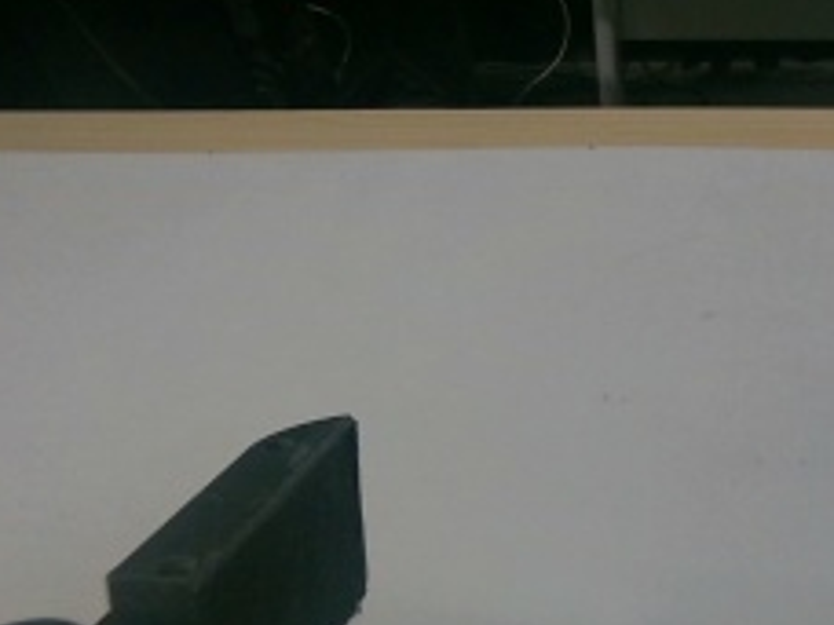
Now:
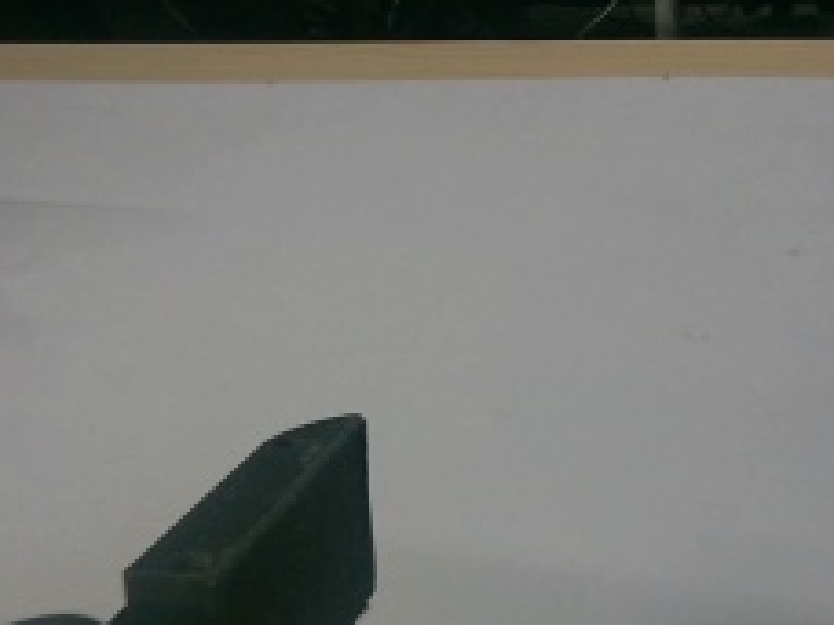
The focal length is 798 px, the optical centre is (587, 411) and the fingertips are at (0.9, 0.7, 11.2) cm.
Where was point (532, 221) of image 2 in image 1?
[463, 285]
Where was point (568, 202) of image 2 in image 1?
[498, 268]
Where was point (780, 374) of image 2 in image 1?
[695, 431]
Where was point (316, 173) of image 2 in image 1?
[256, 242]
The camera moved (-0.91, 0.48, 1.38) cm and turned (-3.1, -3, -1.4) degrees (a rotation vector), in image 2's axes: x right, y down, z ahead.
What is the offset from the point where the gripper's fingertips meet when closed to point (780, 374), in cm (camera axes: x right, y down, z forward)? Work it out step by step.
In image 1: (695, 431)
Lens distortion: small
Without the rotation = (695, 431) rotated by (3.1, 3, 1.4) degrees = (738, 391)
Disparity in x = 738 - 780 = -42 px
Pixels from centre = 738 - 587 = 151 px
Depth = (focal length × move right - pixels from centre × move ahead) / disparity = (798 × (-0.91) - 151 × 1.38) / (-42) = (-726.18 - 208.38) / (-42) = -934.56 / (-42) = 22.3 cm
Right of the camera = (x - centre x) × depth / focal length = (780 - 587) × 22.3 / 798 = 5.4 cm
Down from the camera = (y - centre y) × depth / focal length = (374 - 411) × 22.3 / 798 = -1.0 cm
Offset = (right, down, depth) - fingertips = (5.4, -1.0, 22.3) - (0.9, 0.7, 11.2) = (4.5, -1.7, 11.1) cm
Is that point where the fingertips would close? no
